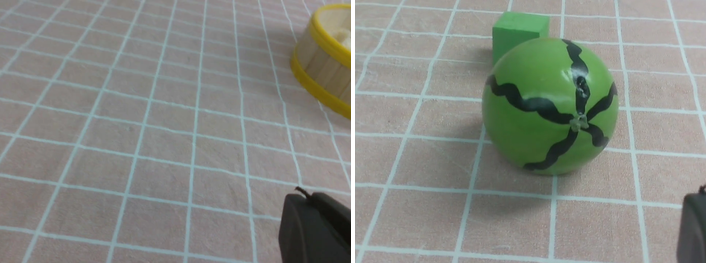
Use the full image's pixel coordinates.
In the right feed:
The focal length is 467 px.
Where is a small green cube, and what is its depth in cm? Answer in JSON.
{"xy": [519, 31], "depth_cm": 27.3}
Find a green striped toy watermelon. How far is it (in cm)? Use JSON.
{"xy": [550, 106], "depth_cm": 20.1}
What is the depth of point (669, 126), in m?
0.272
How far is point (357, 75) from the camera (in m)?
0.312
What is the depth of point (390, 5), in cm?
38.0
